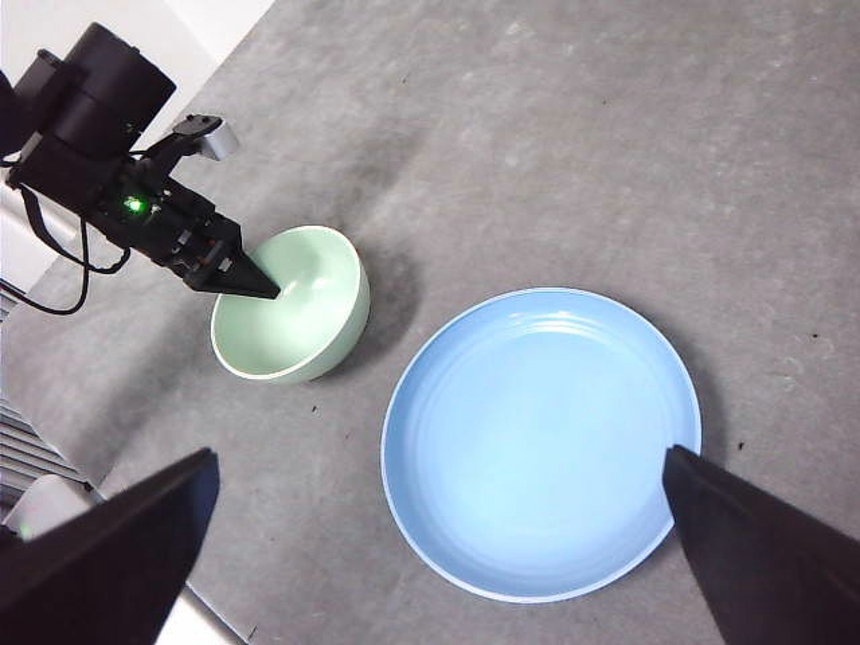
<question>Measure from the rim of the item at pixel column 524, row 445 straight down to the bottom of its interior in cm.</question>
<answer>about 2 centimeters</answer>
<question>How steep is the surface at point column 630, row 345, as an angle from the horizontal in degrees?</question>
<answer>about 54 deg</answer>
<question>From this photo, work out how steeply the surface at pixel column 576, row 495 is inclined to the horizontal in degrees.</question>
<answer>about 1 deg</answer>
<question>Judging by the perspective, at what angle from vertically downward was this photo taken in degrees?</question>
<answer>about 38 deg</answer>
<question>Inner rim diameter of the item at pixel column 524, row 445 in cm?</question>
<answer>about 19 centimeters</answer>
